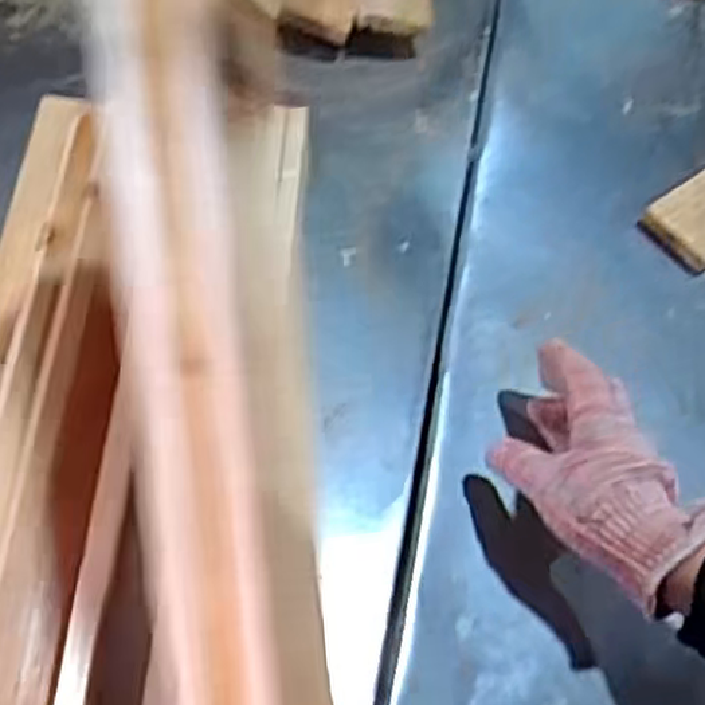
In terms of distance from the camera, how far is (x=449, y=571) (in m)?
0.614

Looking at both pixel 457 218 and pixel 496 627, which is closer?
pixel 496 627

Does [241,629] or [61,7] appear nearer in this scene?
[241,629]

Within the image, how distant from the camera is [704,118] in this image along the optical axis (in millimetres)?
850

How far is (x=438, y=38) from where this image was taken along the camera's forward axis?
0.839m

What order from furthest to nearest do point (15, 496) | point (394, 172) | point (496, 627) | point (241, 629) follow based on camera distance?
point (394, 172) > point (496, 627) > point (15, 496) > point (241, 629)

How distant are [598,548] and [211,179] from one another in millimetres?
293

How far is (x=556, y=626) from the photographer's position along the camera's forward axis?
61.1 cm

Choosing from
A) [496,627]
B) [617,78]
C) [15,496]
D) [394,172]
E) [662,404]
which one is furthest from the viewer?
[617,78]

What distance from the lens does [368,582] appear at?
2.009 feet

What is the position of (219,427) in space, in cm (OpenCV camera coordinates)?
(-5.5, 3.1, 40.5)

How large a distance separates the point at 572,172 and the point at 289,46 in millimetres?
248

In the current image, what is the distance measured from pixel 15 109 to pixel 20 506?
1.229ft

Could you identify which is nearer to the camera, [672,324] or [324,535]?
[324,535]

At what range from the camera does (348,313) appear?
693 mm

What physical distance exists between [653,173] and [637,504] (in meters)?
0.349

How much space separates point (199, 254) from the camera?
0.431 metres

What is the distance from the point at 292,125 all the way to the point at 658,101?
320 mm

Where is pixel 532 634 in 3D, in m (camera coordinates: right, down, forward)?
(0.105, 0.169, 0.607)

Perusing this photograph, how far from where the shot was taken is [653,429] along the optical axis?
0.681 meters

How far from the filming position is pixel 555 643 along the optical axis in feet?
1.991

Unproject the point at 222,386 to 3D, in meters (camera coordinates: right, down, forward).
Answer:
(-0.055, 0.014, 0.408)

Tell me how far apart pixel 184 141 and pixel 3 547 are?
0.818 ft
